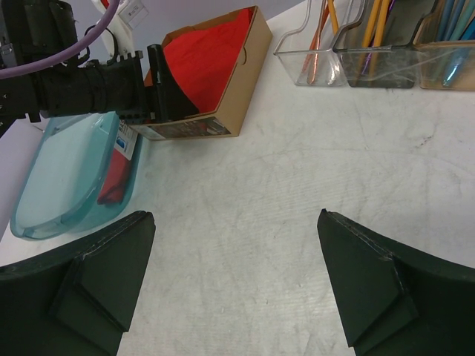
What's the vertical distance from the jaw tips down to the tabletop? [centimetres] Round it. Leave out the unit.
18
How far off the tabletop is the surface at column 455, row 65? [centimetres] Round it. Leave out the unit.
3
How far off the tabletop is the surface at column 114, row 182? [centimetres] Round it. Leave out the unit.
4
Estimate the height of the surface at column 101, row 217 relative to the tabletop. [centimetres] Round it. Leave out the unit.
2
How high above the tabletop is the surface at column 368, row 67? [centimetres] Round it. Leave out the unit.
4
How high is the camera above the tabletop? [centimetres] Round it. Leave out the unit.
29
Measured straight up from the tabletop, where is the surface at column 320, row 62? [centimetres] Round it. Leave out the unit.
5
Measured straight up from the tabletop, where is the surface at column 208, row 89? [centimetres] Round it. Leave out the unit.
4
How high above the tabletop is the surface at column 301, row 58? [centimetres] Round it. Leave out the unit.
6
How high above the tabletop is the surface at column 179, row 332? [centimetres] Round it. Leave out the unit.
0
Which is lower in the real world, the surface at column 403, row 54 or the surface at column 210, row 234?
surface at column 210, row 234
